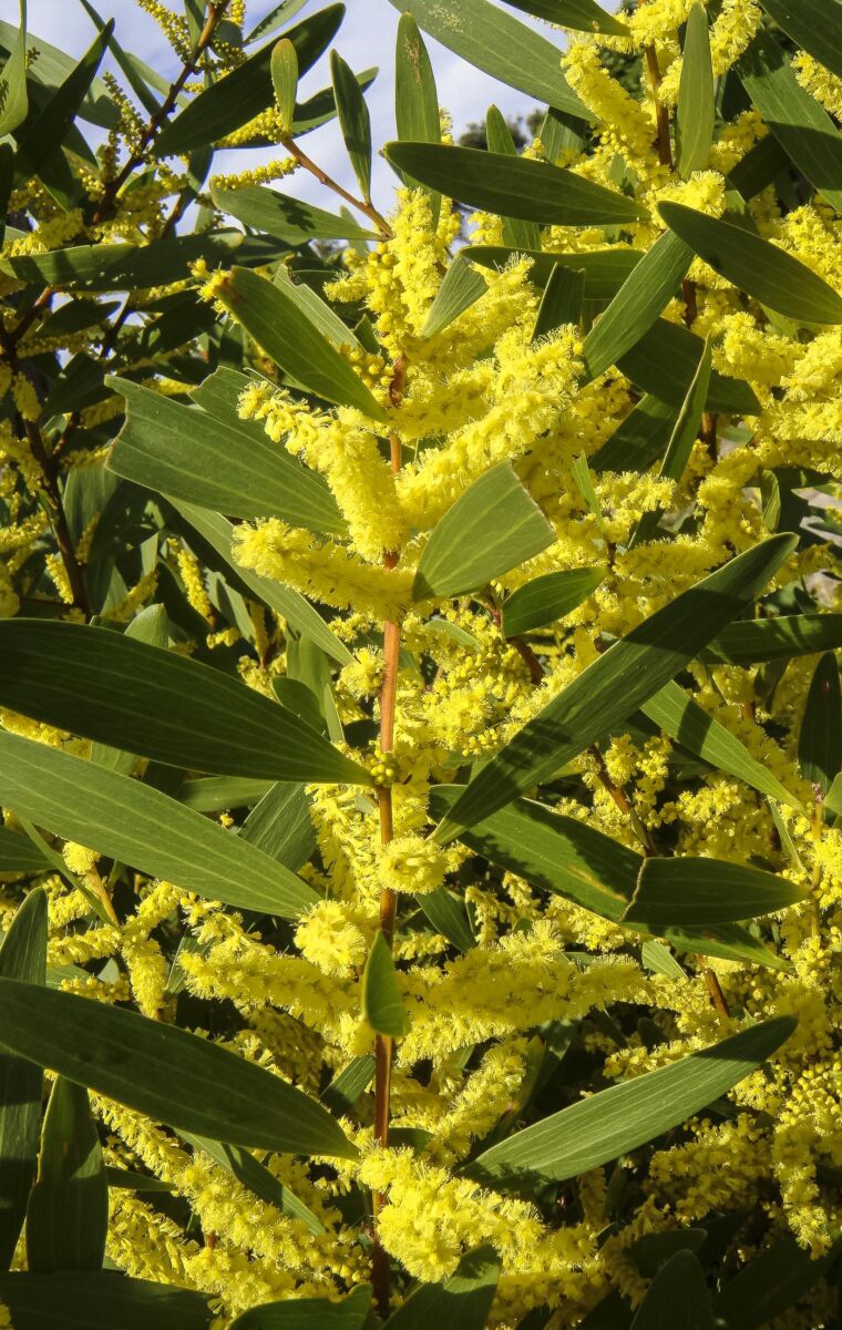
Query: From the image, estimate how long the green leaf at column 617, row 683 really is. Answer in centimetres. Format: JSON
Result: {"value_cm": 12.0}
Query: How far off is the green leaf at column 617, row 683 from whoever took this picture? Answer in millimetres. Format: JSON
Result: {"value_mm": 388}
